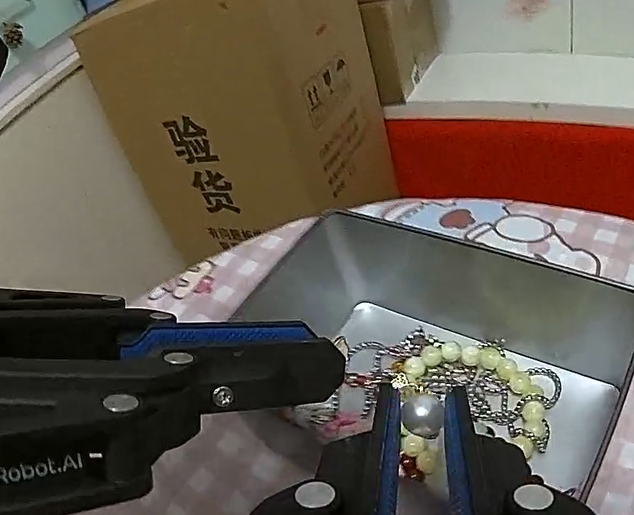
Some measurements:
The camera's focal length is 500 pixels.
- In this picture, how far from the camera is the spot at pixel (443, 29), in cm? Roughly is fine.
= 122
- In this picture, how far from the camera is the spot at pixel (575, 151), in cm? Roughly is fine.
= 93
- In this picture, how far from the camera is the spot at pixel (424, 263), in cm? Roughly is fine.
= 21
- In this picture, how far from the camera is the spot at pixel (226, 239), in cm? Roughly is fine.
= 105
